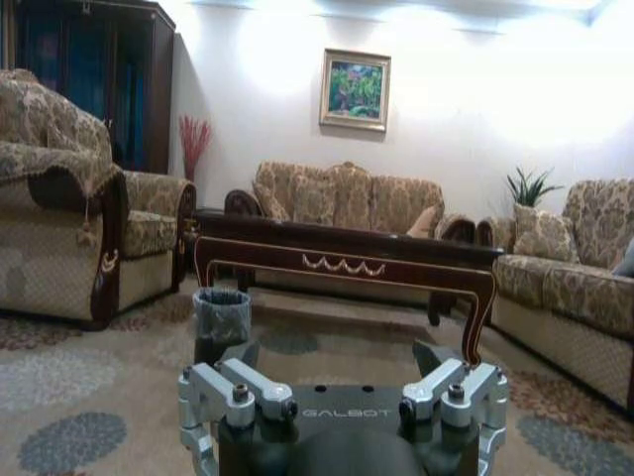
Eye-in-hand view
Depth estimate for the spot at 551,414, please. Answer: approx. 1.35 metres
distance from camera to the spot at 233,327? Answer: approx. 1.24 metres
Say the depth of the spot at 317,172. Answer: approx. 3.51 metres
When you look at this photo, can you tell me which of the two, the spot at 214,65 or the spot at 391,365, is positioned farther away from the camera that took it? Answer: the spot at 214,65
